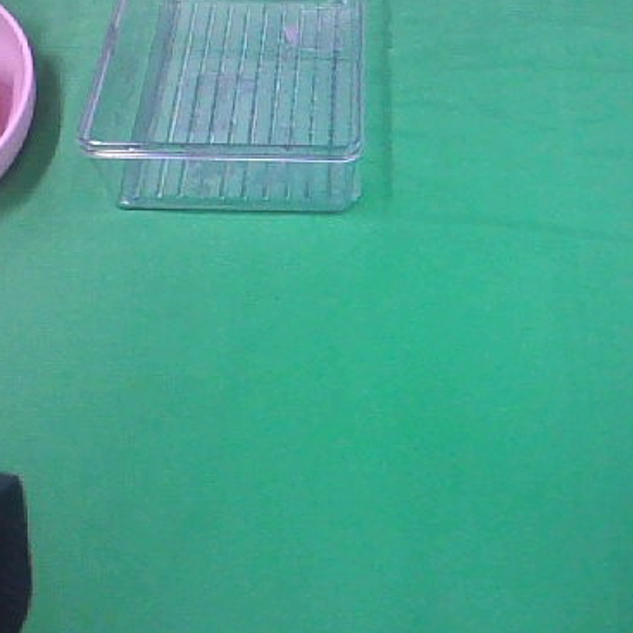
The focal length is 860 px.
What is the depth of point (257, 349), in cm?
38.2
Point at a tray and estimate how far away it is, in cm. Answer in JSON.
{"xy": [237, 107], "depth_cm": 47.3}
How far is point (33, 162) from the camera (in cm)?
44.6
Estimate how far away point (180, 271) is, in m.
0.407
